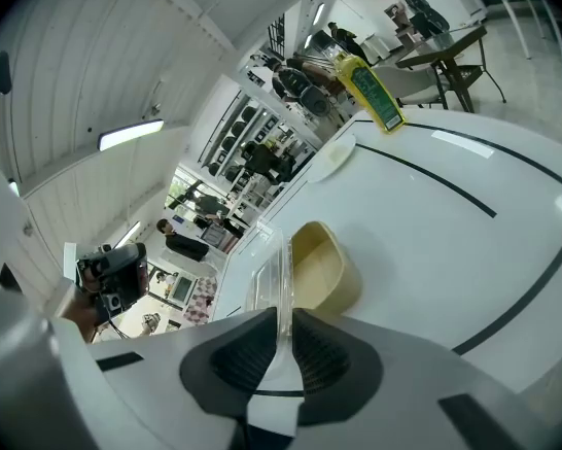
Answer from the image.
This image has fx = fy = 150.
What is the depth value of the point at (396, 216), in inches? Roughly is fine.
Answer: 6
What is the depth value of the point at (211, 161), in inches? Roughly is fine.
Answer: 136
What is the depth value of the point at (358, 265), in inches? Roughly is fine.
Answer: 6
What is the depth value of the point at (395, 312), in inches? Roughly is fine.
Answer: 4
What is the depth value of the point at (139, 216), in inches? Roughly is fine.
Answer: 138
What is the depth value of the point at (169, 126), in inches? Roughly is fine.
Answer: 101
